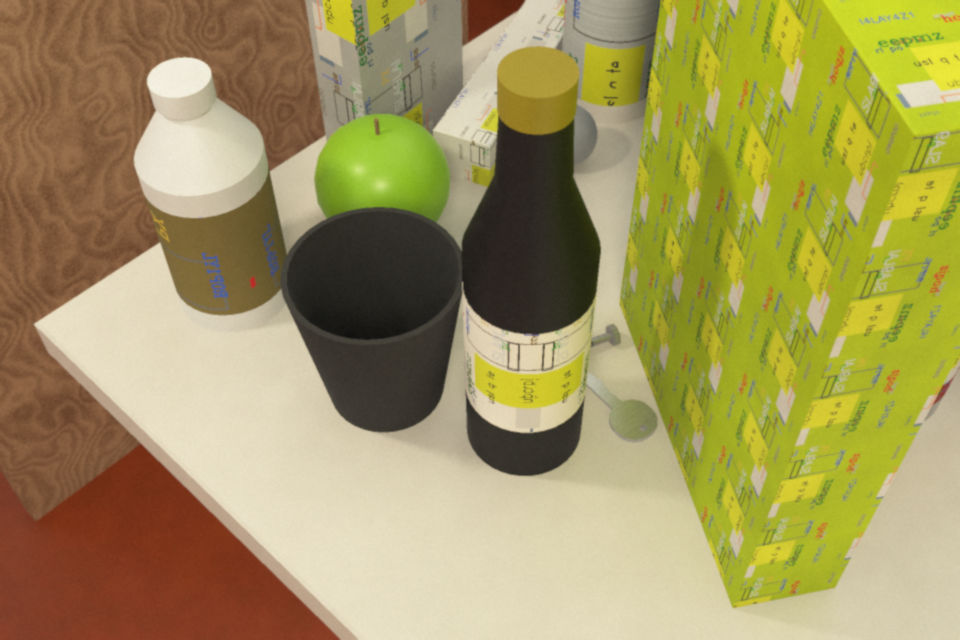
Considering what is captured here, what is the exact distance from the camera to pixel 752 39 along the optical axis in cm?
39.0

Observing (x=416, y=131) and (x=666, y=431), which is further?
(x=416, y=131)

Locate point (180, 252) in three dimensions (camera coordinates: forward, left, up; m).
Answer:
(0.580, 0.156, 0.035)

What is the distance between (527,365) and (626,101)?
29.1 cm

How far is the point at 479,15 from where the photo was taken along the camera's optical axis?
6.275 feet

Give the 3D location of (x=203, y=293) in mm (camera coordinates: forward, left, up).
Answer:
(602, 149, 14)

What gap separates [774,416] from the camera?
1.401ft

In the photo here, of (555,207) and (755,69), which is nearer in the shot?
(755,69)

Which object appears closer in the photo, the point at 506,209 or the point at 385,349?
the point at 506,209

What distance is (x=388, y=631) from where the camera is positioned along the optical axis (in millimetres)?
513

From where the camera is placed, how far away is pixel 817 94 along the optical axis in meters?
0.348

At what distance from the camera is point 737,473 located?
48.0 centimetres

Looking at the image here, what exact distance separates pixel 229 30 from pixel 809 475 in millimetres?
849

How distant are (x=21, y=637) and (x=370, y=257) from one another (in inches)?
33.60

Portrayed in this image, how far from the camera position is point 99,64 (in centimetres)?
101.4

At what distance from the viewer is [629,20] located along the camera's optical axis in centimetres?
67.4

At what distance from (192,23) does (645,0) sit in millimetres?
558
